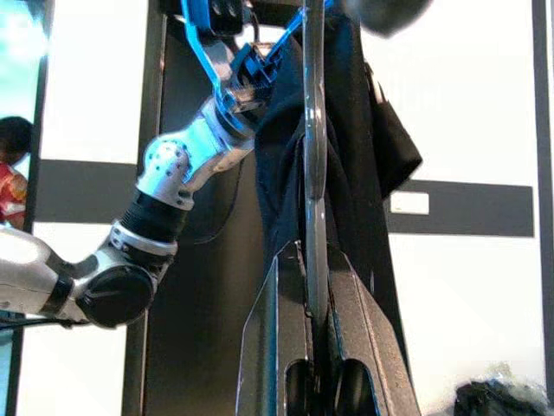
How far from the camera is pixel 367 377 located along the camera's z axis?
0.061m

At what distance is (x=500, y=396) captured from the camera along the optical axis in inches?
41.77

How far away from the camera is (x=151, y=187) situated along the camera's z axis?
0.356 meters

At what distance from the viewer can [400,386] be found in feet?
0.198

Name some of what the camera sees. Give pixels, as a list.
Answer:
- hanger (313, 129)

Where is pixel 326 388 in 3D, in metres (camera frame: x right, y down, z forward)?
(0.010, 0.035, 0.067)

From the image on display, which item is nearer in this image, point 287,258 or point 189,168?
point 287,258

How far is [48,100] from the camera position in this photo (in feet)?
3.513

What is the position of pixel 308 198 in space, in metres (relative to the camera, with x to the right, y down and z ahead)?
(0.007, -0.002, 0.080)

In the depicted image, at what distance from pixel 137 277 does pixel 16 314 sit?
12.0 centimetres

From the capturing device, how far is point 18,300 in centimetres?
30.9

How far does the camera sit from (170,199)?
1.186 ft

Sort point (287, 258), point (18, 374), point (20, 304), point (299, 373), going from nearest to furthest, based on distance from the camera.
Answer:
point (299, 373)
point (287, 258)
point (20, 304)
point (18, 374)

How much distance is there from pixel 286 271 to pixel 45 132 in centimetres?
123.4

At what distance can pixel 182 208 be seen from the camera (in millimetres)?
371

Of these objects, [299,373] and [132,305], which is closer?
[299,373]

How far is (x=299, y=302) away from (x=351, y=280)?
0.051 ft
